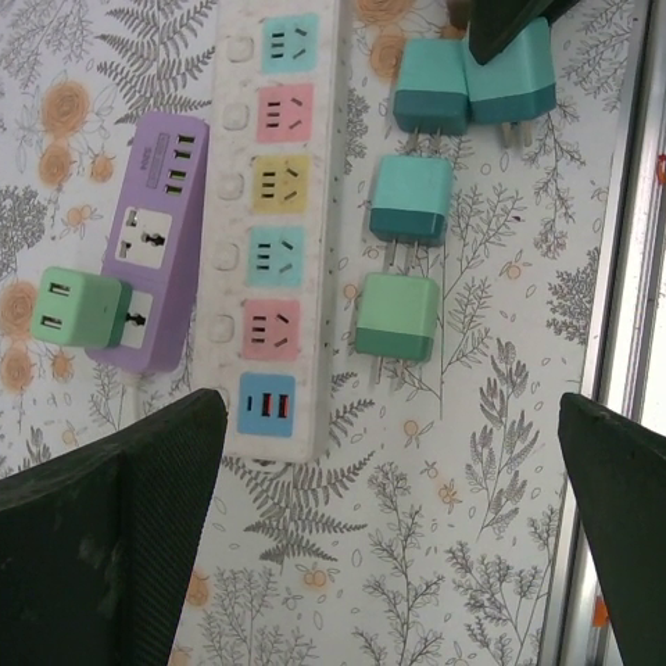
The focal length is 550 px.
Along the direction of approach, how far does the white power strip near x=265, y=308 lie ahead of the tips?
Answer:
0.127 metres along the approach axis.
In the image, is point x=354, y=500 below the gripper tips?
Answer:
Yes.
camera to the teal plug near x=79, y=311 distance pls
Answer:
About 0.285 metres from the camera.
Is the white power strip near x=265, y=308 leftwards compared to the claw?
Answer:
yes
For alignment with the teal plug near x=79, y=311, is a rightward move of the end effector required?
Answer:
no
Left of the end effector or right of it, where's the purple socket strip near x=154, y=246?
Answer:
The purple socket strip near x=154, y=246? left.
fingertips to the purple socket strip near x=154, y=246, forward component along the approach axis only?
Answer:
0.168 metres along the approach axis.
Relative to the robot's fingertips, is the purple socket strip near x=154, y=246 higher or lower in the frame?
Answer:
In the frame, the purple socket strip near x=154, y=246 appears higher than the robot's fingertips.
